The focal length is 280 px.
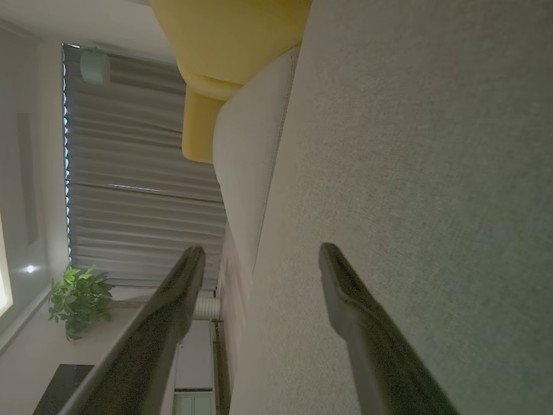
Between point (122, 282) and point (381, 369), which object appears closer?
point (381, 369)

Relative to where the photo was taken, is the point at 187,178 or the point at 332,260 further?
the point at 187,178

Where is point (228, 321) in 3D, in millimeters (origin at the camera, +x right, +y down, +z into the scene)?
(-507, 1207, 2884)

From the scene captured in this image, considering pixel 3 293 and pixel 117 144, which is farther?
pixel 117 144

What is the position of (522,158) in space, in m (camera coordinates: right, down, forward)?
(0.090, -0.018, 0.109)

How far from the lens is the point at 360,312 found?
0.250 feet

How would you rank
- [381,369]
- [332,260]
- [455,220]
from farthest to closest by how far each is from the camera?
[455,220] → [332,260] → [381,369]

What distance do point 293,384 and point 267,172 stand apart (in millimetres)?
448

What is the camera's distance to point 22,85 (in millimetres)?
2864

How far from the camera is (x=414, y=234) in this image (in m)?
0.149

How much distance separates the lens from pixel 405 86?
0.557 feet

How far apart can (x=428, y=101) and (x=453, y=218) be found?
6.3 centimetres

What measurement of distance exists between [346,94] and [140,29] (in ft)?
7.867

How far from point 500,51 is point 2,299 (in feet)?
13.033

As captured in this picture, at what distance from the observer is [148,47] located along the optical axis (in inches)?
101.69

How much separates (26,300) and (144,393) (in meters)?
4.485

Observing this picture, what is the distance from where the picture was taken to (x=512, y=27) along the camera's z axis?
11.7 cm

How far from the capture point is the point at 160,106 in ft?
11.355

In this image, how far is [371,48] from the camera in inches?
8.22

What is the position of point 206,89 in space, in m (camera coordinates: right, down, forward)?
(-0.466, -0.783, 1.919)

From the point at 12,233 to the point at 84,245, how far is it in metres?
0.911

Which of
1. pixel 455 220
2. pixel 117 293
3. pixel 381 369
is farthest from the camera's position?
pixel 117 293

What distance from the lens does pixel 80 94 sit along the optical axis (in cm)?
324.4
